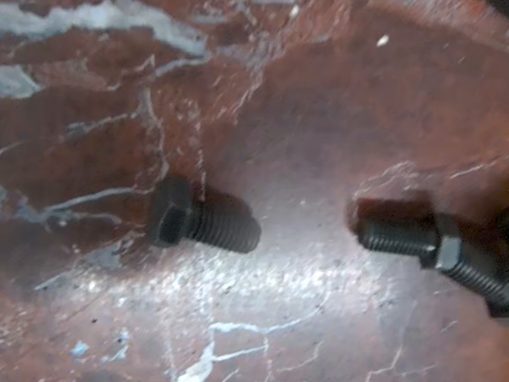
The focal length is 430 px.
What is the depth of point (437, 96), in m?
0.149
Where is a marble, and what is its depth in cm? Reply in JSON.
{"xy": [16, 2], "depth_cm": 10.8}
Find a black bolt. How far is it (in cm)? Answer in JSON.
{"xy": [216, 223], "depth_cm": 12.4}
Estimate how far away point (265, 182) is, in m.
0.139
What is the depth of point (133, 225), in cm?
13.0
